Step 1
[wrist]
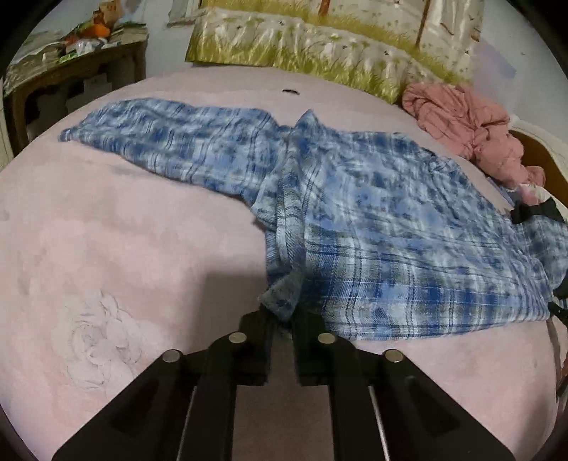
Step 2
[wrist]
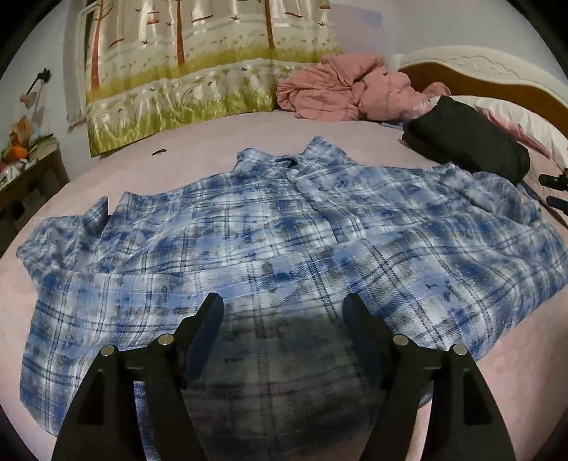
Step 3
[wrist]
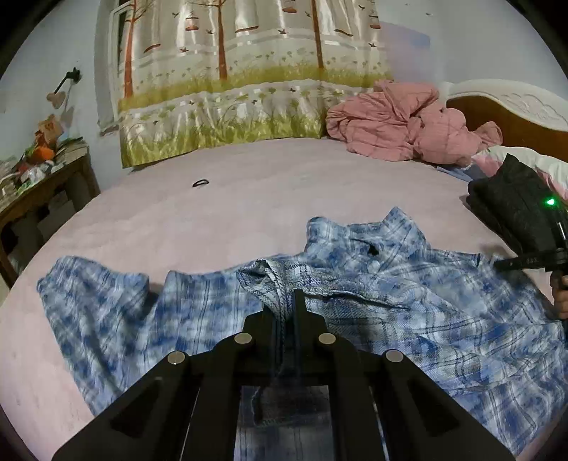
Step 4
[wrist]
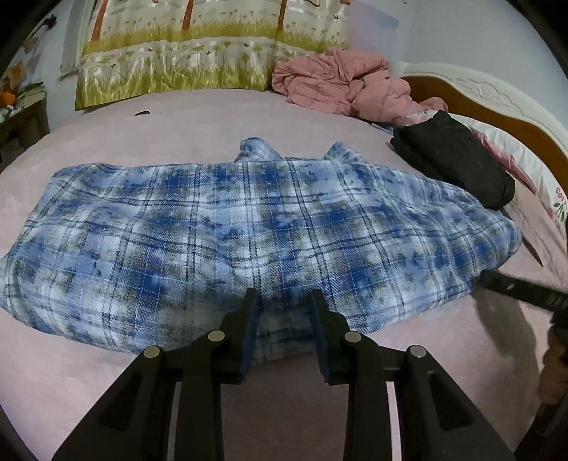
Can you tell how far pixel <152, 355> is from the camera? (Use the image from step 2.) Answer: Roughly 6.1 centimetres from the viewpoint.
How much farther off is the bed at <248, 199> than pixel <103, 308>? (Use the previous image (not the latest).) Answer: My estimate is 27.6 centimetres.
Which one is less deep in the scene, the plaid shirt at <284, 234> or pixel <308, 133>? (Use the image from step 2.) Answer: The plaid shirt at <284, 234> is nearer.
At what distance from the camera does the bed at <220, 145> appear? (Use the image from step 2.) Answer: Its depth is about 55.6 centimetres.
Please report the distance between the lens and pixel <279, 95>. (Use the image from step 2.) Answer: Roughly 97.9 centimetres.
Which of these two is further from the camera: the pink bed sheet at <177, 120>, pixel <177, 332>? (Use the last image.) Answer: My answer is the pink bed sheet at <177, 120>.
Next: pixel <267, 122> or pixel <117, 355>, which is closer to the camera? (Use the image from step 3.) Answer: Going with pixel <117, 355>.
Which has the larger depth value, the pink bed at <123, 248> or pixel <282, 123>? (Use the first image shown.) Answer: Pixel <282, 123>, it's more distant.
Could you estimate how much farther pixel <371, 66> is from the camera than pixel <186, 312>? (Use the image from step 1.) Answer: Pixel <371, 66> is farther by 66.9 centimetres.
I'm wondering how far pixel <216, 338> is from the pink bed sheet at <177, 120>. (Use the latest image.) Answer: Roughly 55.8 centimetres.
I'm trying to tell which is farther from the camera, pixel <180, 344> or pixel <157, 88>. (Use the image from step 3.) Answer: Pixel <157, 88> is more distant.
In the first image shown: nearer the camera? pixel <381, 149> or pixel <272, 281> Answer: Pixel <272, 281> is the nearer one.
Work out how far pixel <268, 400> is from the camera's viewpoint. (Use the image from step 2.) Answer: That's 7.5 centimetres.
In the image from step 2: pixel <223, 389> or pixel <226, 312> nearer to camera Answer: Pixel <223, 389>.
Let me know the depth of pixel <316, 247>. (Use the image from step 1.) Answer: I'd estimate 15.3 centimetres.
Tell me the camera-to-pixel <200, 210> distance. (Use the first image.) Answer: The depth is 16.8 centimetres.
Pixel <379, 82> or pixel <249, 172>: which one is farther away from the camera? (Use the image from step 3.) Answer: Pixel <379, 82> is farther.
